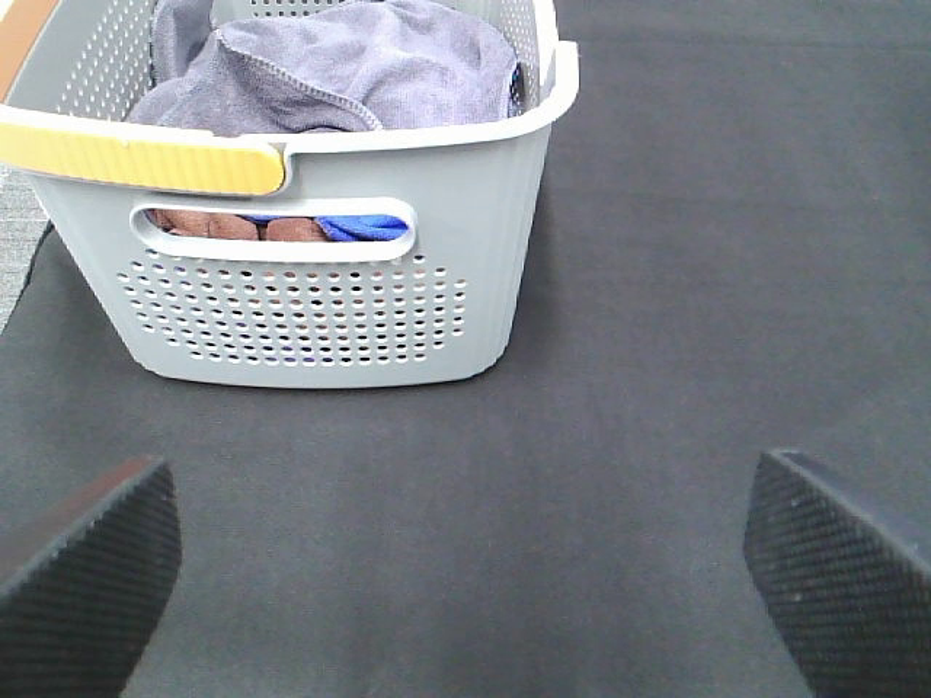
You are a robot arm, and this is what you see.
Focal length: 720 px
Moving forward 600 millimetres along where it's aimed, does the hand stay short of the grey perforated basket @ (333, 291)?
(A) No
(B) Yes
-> (A) No
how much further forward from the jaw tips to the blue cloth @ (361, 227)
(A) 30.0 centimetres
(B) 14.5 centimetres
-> (A) 30.0 centimetres
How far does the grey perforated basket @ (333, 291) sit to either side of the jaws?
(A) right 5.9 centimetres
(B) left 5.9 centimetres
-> (B) left 5.9 centimetres
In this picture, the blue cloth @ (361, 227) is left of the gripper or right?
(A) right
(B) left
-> (B) left
